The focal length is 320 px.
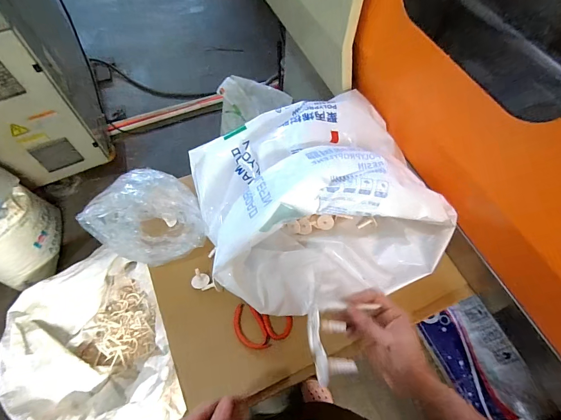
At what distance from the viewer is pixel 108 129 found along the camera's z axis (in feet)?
5.186

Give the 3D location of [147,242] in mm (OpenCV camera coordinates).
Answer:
(-245, 59, 580)

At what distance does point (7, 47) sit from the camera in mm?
904

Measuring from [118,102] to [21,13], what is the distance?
75.3cm

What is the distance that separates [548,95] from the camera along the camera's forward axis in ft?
1.939

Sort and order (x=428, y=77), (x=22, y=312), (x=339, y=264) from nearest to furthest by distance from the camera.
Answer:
(x=428, y=77)
(x=339, y=264)
(x=22, y=312)

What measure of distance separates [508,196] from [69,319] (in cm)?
137.0

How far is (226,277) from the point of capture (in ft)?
1.634

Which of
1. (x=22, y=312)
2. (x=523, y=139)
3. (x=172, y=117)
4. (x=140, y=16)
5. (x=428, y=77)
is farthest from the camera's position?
(x=140, y=16)

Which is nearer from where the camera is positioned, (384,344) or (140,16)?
(384,344)

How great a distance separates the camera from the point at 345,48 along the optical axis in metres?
0.612

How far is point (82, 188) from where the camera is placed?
4.825 ft

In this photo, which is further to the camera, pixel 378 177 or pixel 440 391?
pixel 378 177

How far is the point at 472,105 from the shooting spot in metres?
0.450

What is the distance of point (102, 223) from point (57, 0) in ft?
4.003

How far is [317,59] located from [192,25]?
1.702 metres

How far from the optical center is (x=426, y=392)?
35.2 cm

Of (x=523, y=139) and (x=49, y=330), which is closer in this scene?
(x=523, y=139)

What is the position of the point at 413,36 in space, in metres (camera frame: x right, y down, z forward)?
(0.207, -0.271, 0.501)

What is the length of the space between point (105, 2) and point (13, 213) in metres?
1.381

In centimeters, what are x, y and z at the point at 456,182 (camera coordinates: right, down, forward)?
(30.1, -4.7, 55.1)

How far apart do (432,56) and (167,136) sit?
1426 mm

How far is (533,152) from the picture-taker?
40.0 cm
